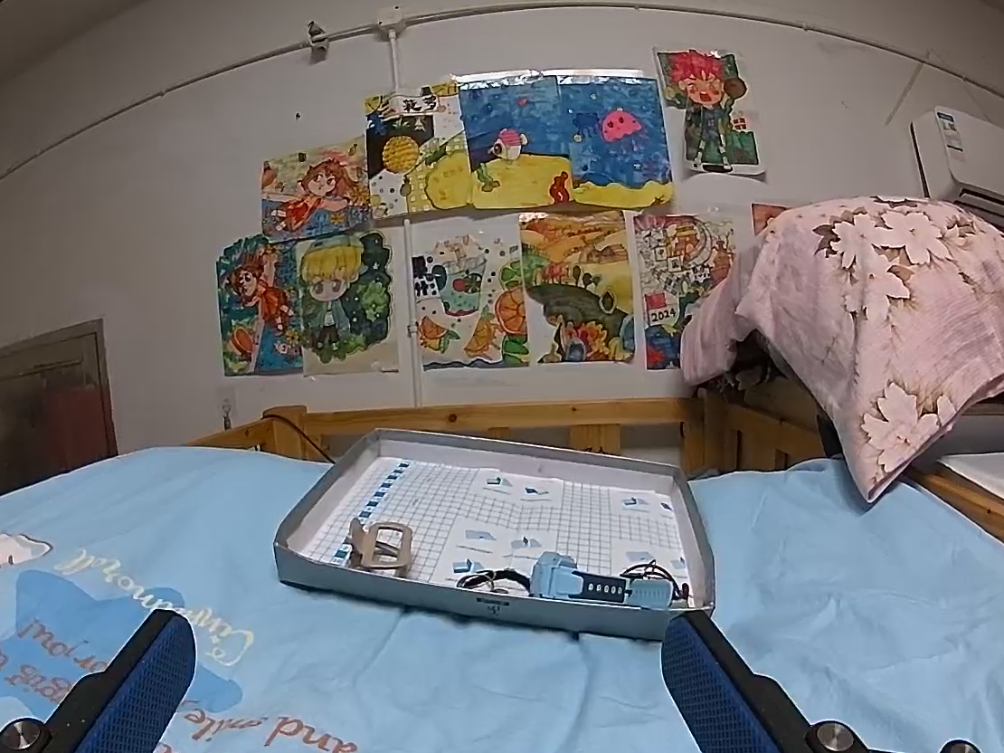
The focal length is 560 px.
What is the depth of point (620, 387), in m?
1.27
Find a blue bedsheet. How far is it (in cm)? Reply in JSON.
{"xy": [508, 750], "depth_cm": 26.7}
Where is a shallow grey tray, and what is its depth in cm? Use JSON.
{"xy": [698, 562], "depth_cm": 42.8}
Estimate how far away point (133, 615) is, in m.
0.38
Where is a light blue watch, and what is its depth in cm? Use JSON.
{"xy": [586, 581], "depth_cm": 37.1}
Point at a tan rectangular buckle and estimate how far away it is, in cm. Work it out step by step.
Location: (380, 544)
Edge pixels: (351, 547), (410, 550)
Size in pixels = sqrt((410 - 351)^2 + (550 - 547)^2) = 59 px
Physical size: about 4.8 cm
Distance from the camera = focal length * physical size / size in pixels = 560 * 4.8 / 59 = 45.6 cm
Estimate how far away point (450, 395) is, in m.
1.37
